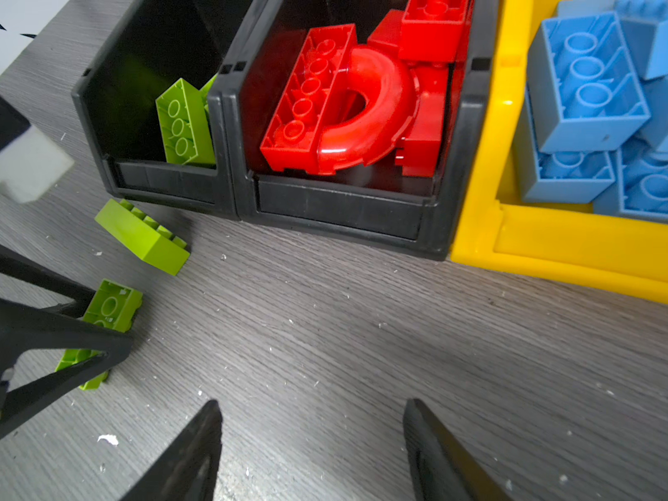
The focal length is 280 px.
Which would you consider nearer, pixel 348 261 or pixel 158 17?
pixel 348 261

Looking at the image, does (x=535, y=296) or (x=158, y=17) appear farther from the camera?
(x=158, y=17)

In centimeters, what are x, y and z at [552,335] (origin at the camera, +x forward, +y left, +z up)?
(14.6, -10.7, -3.9)

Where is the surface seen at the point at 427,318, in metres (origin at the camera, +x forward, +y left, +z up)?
(0.159, -0.051, -0.035)

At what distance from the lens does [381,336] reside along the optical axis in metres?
0.16

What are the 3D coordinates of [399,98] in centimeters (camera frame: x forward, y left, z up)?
(16.1, -3.6, 8.0)

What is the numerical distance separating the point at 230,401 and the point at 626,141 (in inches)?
9.54

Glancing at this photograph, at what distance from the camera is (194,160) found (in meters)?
0.20

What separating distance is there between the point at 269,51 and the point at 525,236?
0.508 ft

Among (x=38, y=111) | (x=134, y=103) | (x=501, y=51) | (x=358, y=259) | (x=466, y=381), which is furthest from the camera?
(x=38, y=111)

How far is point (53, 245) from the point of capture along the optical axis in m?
0.24

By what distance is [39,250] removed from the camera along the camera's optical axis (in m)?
0.24

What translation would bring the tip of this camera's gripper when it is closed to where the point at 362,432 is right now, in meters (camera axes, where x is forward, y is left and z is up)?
(0.051, -0.021, -0.036)

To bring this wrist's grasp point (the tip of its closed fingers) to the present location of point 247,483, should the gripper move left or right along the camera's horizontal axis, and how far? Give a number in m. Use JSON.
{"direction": "left", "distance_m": 0.039}

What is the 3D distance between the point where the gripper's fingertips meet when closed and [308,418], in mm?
67

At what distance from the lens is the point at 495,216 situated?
12.4 cm

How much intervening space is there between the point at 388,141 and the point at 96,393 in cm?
24.2

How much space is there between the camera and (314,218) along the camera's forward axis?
156 mm

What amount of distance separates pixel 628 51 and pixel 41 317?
298mm

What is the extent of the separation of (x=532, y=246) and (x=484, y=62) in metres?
0.07

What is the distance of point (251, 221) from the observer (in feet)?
0.56

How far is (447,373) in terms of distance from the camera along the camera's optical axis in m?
0.15

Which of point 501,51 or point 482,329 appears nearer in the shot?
point 501,51

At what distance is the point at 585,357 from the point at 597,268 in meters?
0.05

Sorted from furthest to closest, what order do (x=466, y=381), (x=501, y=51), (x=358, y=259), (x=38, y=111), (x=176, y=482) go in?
(x=38, y=111), (x=358, y=259), (x=466, y=381), (x=501, y=51), (x=176, y=482)

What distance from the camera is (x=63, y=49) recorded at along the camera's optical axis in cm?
37.4

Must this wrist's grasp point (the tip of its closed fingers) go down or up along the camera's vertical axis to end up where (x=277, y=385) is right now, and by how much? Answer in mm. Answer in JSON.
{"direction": "down", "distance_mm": 22}
